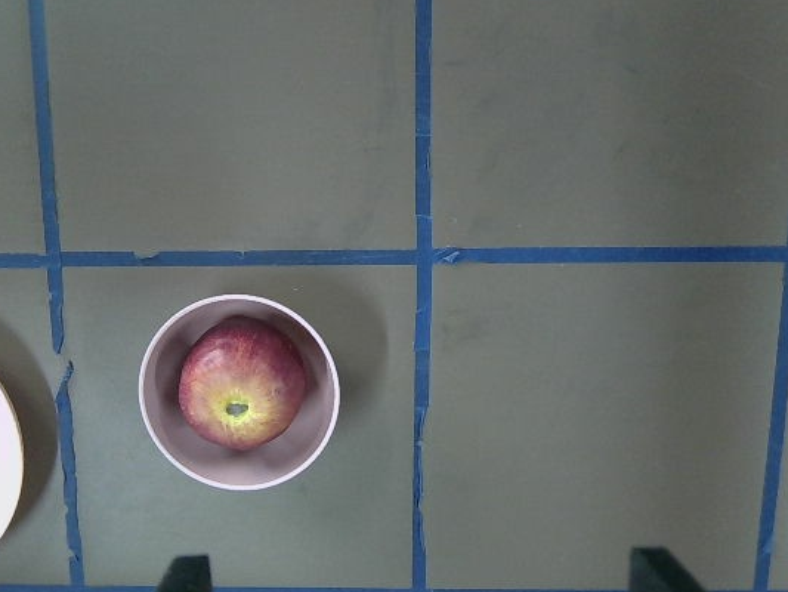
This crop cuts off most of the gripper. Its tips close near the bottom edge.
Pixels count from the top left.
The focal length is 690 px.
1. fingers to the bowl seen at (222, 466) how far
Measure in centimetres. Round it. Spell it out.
twenty-nine centimetres
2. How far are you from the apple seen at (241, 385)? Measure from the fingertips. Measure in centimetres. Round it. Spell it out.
twenty-four centimetres
